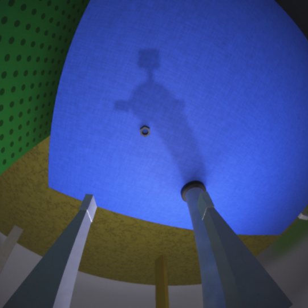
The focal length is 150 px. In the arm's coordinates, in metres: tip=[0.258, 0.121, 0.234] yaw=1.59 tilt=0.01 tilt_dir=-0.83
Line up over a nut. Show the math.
Nut: at (144, 134)
Spot straight below the gripper: (145, 117)
Offset right in the picture ≈ -0.006 m
Offset up in the picture ≈ -0.045 m
Picture right, in the arm's axes = (cos(yaw), sin(yaw)) = (cos(1.59), sin(1.59)) = (-0.019, 1.000)
Picture up, in the arm's axes = (-sin(yaw), cos(yaw)) = (-1.000, -0.019)
Move = offset right · picture right + offset up · picture up = -0.006 · (-0.019, 1.000) + (-0.045) · (-1.000, -0.019) = (0.045, -0.005) m
Goal = tip + move = (0.258, 0.121) + (0.045, -0.005) = (0.303, 0.116) m
Distance to move = √(0.045² + (-0.005)²) = 0.045 m
Already lined up (within 0.02 m)? 0.045 ≥ 0.02, so no
